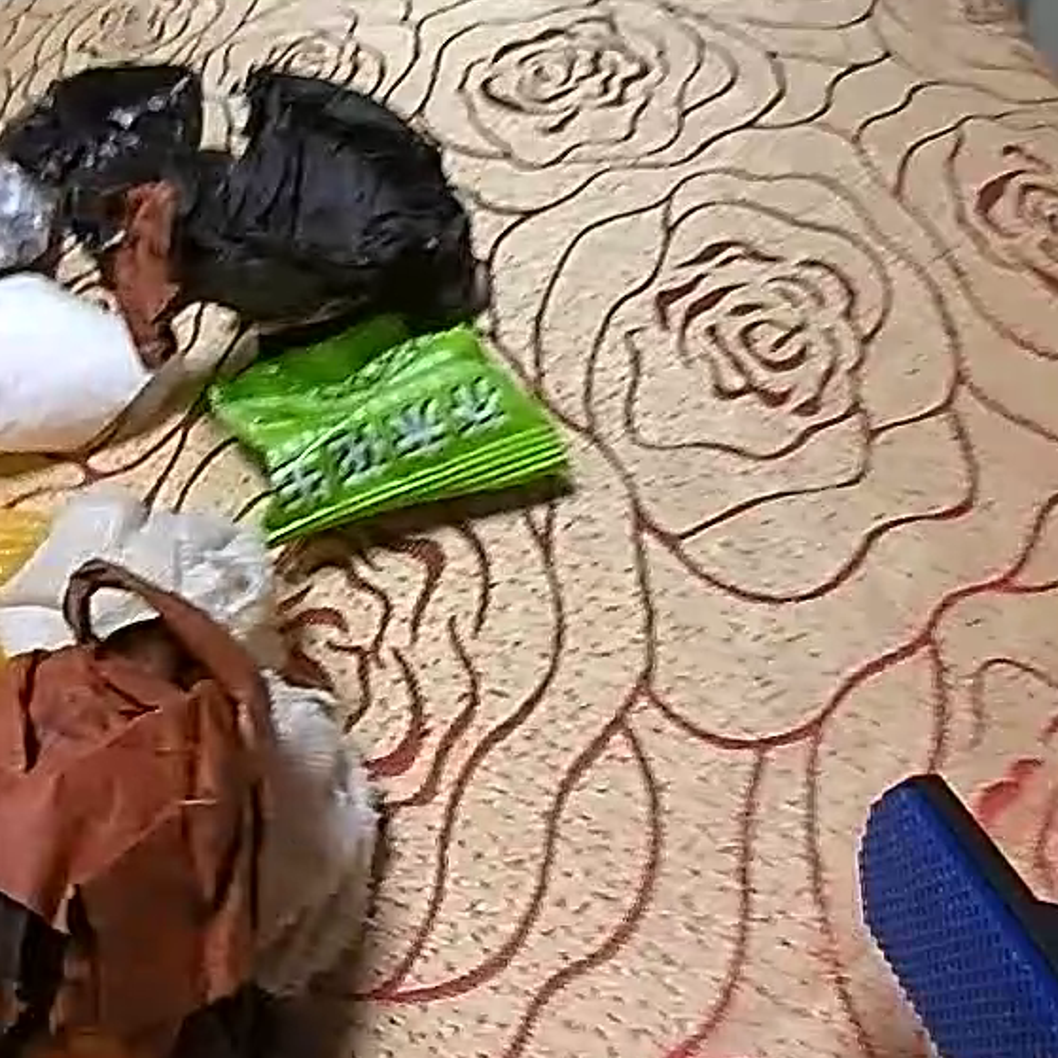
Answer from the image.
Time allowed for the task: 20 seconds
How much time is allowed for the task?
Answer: The task is allowed 20 seconds.
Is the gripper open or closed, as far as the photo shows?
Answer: Can't tell; only one finger is visible
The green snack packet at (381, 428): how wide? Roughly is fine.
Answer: About 2 in
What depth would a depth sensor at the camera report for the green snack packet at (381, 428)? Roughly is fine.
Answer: About 9 in
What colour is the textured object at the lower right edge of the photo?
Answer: Blue with a black edge
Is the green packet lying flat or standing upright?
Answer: The green packet is lying flat on the surface.
